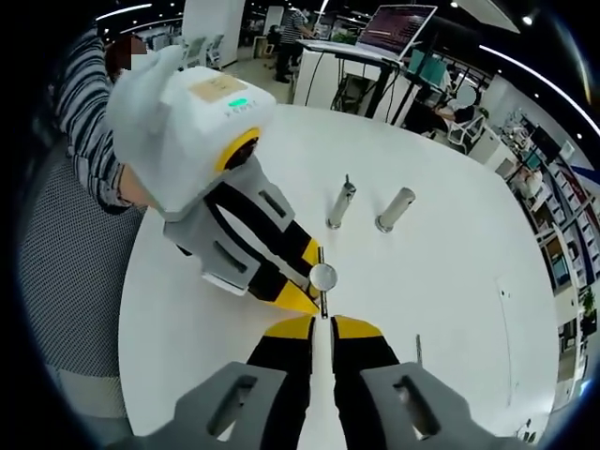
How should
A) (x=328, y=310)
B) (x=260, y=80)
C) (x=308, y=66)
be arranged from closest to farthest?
(x=328, y=310) < (x=308, y=66) < (x=260, y=80)

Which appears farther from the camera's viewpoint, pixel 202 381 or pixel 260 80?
pixel 260 80

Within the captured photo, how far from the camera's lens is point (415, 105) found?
1.64 m

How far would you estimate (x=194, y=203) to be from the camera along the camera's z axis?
0.10 meters

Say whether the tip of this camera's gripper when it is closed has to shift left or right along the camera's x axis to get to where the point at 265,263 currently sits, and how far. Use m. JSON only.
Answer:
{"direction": "left", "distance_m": 0.035}

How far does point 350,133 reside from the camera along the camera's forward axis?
376 millimetres

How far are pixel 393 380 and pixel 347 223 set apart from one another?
207mm

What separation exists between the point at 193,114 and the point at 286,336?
10.1 cm

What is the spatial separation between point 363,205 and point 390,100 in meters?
1.97

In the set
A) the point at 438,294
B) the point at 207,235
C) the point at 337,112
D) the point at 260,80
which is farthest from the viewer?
the point at 260,80

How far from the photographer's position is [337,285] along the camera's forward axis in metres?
0.20

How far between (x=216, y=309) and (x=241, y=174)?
12.4cm

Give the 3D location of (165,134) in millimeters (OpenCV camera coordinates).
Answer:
(-55, -36, 53)

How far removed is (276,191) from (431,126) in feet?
7.63

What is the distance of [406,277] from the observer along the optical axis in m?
0.22

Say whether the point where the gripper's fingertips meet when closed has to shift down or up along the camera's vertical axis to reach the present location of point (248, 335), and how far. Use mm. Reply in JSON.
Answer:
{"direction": "down", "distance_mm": 34}

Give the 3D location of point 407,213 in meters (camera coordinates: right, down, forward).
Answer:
(0.145, -0.024, 0.278)

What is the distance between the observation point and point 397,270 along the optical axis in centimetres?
21.9

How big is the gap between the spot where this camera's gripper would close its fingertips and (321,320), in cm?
5.5

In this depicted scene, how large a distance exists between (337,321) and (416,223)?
224mm

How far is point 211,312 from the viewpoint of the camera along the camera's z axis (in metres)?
0.16

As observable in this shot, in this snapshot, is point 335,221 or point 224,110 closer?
point 224,110

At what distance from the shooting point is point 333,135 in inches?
14.06

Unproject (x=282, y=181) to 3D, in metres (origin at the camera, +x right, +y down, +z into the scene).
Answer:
(-0.040, -0.064, 0.261)

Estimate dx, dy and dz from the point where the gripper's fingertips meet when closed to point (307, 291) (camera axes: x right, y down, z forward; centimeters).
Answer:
(-0.8, -1.4, 2.1)

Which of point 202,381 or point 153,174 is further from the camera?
point 202,381

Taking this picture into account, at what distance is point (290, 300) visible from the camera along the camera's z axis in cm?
13.4
